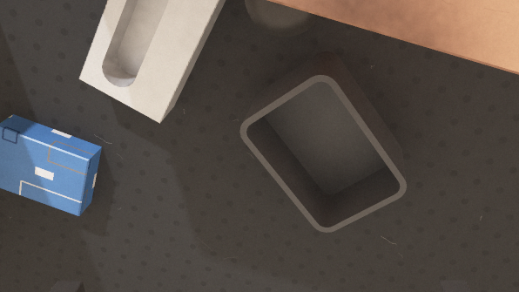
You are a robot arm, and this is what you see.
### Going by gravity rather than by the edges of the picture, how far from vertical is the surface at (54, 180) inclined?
90 deg.

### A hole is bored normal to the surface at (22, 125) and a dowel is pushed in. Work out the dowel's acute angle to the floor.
0 deg.

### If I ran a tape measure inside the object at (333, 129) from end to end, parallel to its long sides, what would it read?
76 mm.

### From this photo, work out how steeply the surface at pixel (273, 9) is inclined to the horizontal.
10 deg.

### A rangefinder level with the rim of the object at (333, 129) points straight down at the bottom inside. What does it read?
35 mm.

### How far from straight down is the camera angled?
29 deg.

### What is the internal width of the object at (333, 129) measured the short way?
53 mm.

